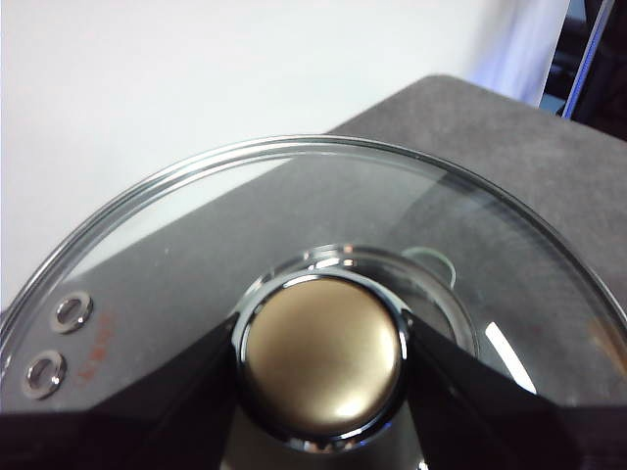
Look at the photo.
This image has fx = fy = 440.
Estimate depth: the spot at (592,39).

About 109.1 centimeters from the camera.

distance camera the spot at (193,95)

Estimated at 66.8 centimeters.

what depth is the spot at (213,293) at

The spot at (213,293) sits about 18.1 centimeters away.

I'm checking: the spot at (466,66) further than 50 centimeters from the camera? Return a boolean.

true

